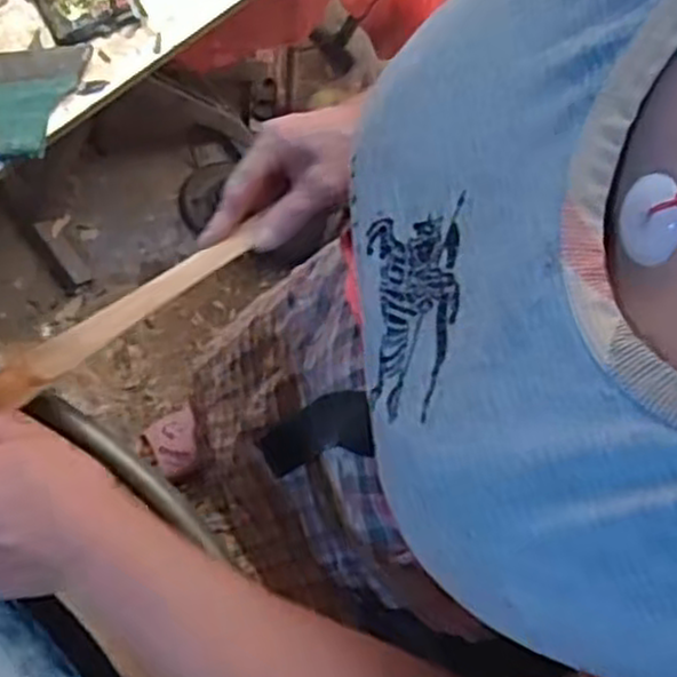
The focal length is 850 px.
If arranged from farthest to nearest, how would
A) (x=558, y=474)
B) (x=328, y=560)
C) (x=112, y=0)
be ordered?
1. (x=112, y=0)
2. (x=328, y=560)
3. (x=558, y=474)

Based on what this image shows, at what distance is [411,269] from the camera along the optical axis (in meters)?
0.290

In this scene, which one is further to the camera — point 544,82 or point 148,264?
point 148,264

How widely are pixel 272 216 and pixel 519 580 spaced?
0.326 meters

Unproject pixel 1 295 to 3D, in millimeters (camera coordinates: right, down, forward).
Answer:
(-573, -73, 1398)

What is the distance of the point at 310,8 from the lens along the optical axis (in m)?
1.285

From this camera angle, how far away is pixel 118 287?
1.416 meters

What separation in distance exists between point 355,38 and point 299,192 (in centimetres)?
103.5

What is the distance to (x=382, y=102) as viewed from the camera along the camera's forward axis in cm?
31.0

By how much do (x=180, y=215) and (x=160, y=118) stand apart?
171mm

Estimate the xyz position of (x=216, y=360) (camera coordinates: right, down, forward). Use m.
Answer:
(-0.128, 0.023, 0.886)

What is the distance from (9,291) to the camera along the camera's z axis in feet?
4.608

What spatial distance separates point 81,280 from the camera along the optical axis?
1.396 meters

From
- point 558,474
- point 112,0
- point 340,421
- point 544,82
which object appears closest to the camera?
point 558,474

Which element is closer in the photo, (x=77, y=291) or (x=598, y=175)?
(x=598, y=175)

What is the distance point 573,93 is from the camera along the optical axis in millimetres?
253

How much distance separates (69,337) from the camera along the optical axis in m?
0.504

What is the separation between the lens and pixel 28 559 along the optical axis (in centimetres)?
41.6

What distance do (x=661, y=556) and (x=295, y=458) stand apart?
14.17 inches

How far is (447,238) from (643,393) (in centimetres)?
8.5

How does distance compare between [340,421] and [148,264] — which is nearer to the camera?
[340,421]

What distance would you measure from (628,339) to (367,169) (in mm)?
117

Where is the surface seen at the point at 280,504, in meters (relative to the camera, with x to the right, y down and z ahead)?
(-0.051, 0.143, 0.739)
